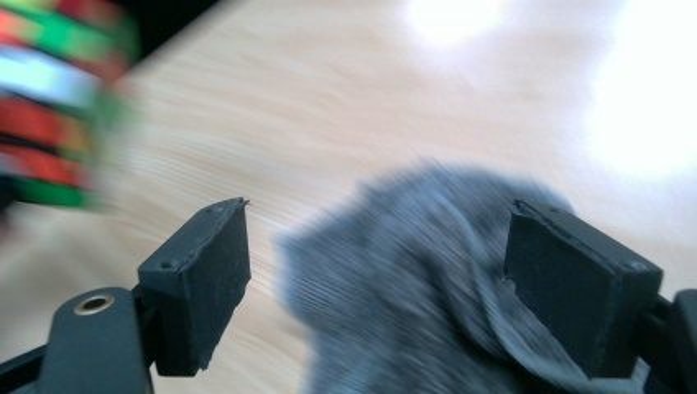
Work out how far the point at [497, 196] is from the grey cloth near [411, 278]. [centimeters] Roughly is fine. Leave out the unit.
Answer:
7
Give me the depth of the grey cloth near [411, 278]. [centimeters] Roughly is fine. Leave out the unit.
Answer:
19
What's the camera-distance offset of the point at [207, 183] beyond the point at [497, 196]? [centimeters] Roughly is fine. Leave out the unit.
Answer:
9
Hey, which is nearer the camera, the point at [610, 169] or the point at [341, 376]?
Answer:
point at [341, 376]
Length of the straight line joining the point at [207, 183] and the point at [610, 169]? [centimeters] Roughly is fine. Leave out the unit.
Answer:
28
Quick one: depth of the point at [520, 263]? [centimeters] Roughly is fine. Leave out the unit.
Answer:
9
